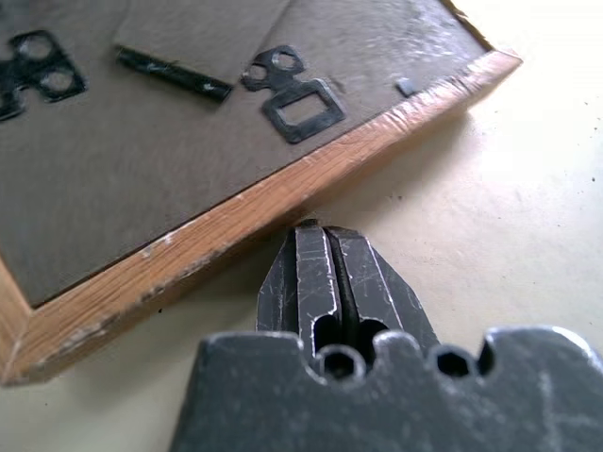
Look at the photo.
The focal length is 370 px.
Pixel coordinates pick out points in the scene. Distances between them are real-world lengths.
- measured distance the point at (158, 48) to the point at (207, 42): 0.5 in.
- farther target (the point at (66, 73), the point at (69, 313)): The point at (66, 73).
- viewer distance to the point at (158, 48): 4.0 in.
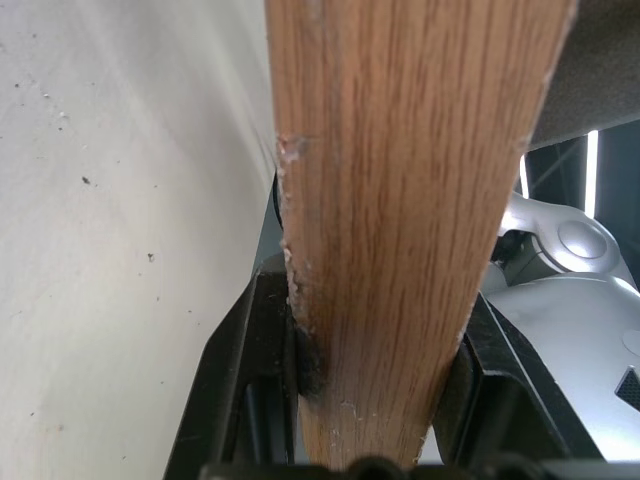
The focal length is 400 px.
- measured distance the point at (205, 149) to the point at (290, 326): 9.2 in.
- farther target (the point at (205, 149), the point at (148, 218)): The point at (205, 149).
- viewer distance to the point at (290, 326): 2.8 in.
